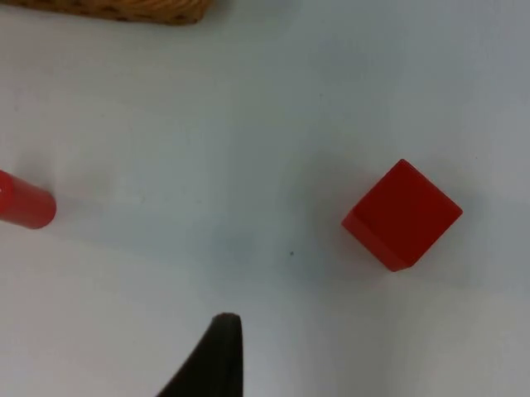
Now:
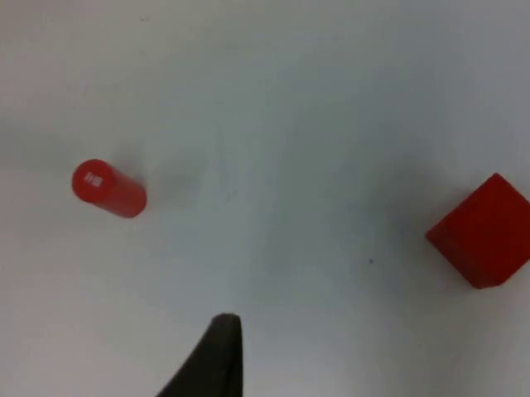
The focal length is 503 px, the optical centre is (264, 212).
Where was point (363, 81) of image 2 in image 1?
[272, 75]
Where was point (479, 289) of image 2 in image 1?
[393, 271]
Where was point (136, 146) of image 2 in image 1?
[40, 152]
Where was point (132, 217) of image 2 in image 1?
[41, 228]
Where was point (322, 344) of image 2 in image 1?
[250, 339]
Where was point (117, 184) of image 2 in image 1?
[19, 194]
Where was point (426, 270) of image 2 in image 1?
[344, 256]
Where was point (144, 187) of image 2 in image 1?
[52, 195]
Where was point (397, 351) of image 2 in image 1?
[323, 339]
